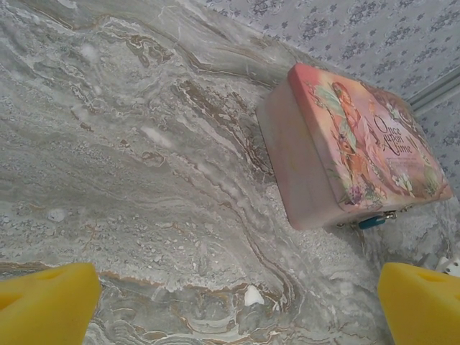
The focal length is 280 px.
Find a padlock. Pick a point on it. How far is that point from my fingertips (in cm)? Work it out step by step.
Where the fingertips would meet: at (237, 279), depth ≈ 9.3 cm
Padlock: at (373, 222), depth ≈ 35.8 cm
Ahead = object depth - fingertip depth = 35.8 - 9.3 = 26.5 cm
Right of the fingertips ≈ 17.7 cm
Down from the fingertips ≈ 2.8 cm
Distance = √(ahead² + right² + down²) = √(26.5² + 17.7² + 2.8²) = 32.0 cm
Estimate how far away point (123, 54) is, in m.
0.307
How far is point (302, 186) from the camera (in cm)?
30.7
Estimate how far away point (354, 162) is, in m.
0.291
